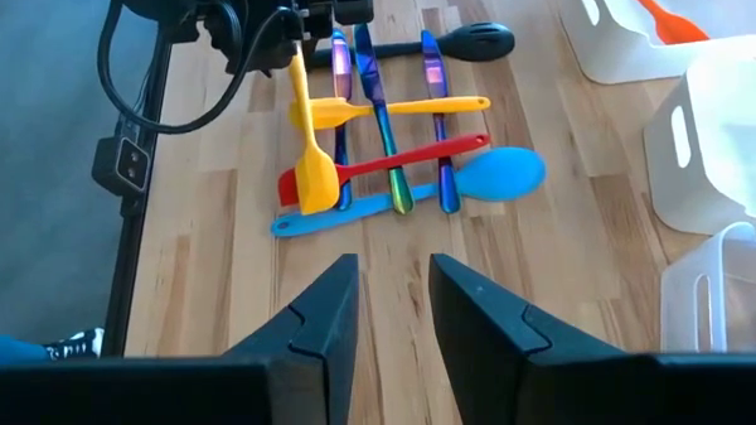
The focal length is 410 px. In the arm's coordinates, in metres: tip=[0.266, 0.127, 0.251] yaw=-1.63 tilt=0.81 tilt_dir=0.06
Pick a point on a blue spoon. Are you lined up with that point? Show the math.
Blue spoon: pixel (503, 172)
Going straight down, the gripper lands at: (410, 351)
Offset right in the picture ≈ 0.098 m
Offset up in the picture ≈ 0.165 m
Picture right, in the arm's axes = (cos(yaw), sin(yaw)) = (cos(-1.63), sin(-1.63)) = (-0.059, -0.998)
Picture up, in the arm's axes = (-sin(yaw), cos(yaw)) = (0.998, -0.059)
Move = offset right * picture right + offset up * picture up = 0.098 * (-0.059, -0.998) + 0.165 * (0.998, -0.059) = (0.159, -0.108) m
New position = tip + move = (0.266, 0.127) + (0.159, -0.108) = (0.425, 0.019) m
Distance to move = sqrt(0.159^2 + (-0.108)^2) = 0.192 m
Lined up (within 0.02 m)? 0.192 >= 0.02, so no
